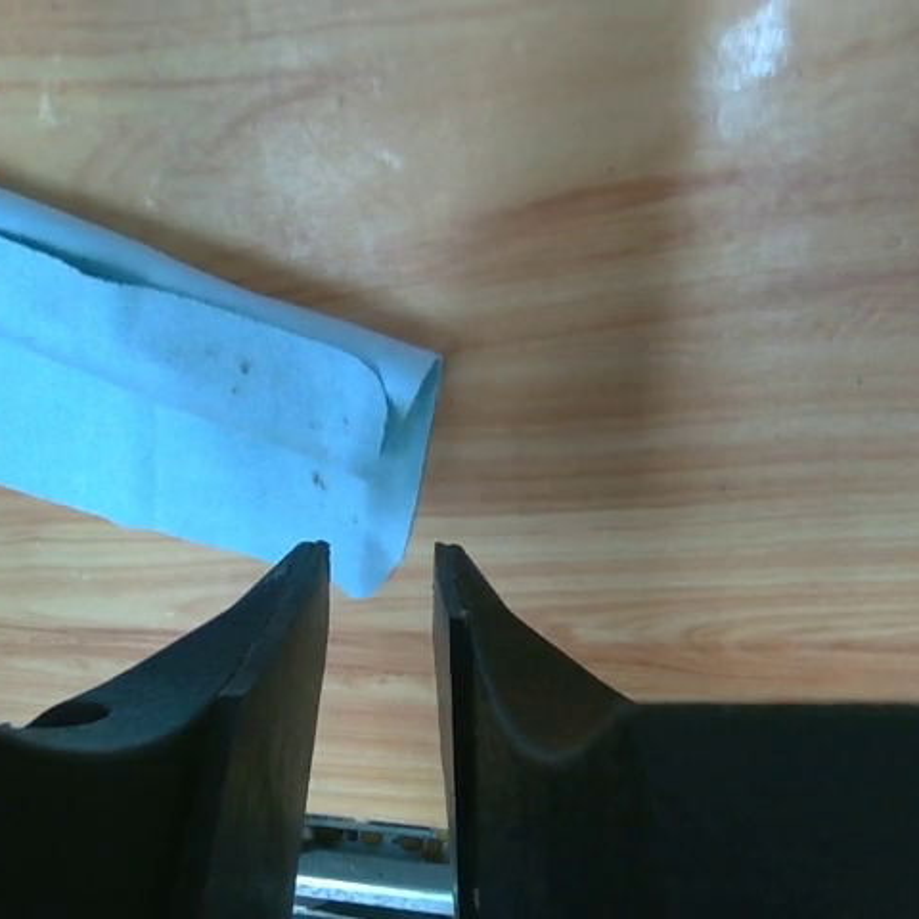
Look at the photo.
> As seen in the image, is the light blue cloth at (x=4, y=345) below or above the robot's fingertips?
The light blue cloth at (x=4, y=345) appears above the robot's fingertips in the image.
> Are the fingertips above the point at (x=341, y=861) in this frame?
Yes.
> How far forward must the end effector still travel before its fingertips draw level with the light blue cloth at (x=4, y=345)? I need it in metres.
Around 0.040 m forward.
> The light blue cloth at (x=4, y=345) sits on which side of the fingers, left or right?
Left, no doubt.
